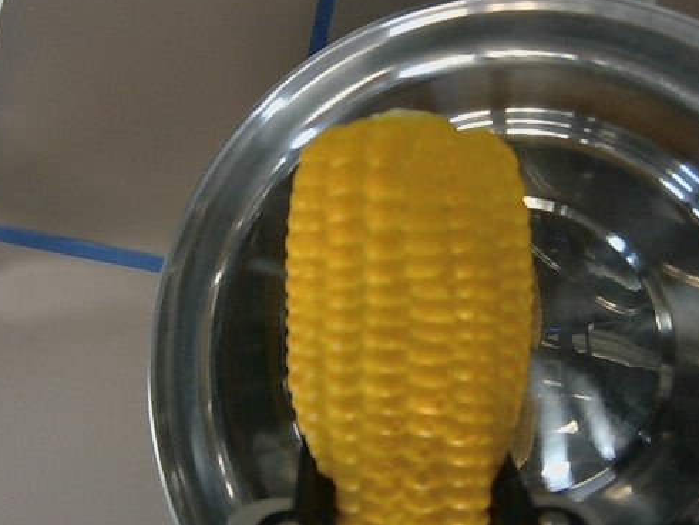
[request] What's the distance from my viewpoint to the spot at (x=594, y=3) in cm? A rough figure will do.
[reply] 21 cm.
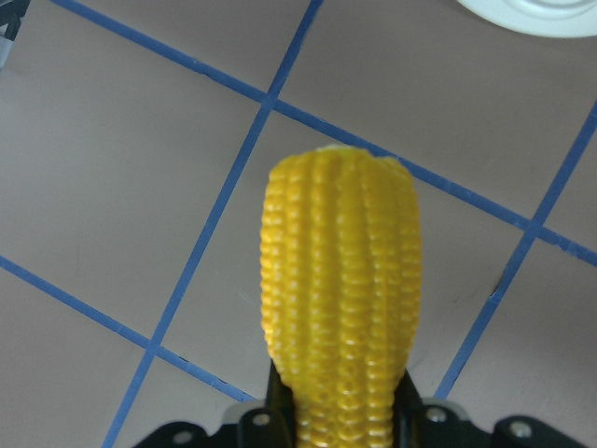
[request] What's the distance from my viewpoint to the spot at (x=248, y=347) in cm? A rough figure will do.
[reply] 37 cm.
